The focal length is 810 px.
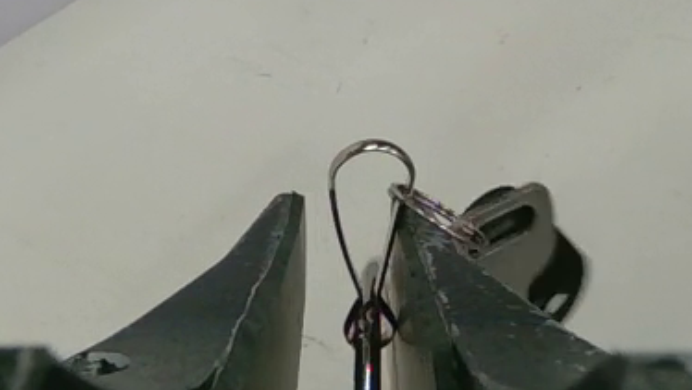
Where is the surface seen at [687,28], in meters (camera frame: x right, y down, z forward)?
(0.256, -0.125, 0.586)

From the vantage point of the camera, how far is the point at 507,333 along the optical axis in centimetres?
8.5

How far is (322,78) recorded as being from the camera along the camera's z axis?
24.19 inches

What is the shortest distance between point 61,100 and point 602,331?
0.463 metres

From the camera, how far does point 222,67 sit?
65.2 cm

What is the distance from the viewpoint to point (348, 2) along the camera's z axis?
703 millimetres

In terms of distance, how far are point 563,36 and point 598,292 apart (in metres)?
0.254

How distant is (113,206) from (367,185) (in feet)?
0.560

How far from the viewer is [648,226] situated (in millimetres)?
449

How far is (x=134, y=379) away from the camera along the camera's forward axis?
6.9cm

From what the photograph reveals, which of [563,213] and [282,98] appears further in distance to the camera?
[282,98]

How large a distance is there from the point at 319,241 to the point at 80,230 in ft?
0.533

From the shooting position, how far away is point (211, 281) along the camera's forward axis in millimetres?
103

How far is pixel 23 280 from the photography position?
1.641ft

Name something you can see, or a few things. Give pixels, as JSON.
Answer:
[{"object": "black-headed key", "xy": [554, 272]}, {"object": "keyring", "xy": [367, 383]}]

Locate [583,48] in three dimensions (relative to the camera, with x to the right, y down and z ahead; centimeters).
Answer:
(17.8, -10.9, 58.9)

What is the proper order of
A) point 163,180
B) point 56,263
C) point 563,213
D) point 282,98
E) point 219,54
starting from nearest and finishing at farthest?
point 563,213 → point 56,263 → point 163,180 → point 282,98 → point 219,54

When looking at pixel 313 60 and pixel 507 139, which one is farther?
pixel 313 60
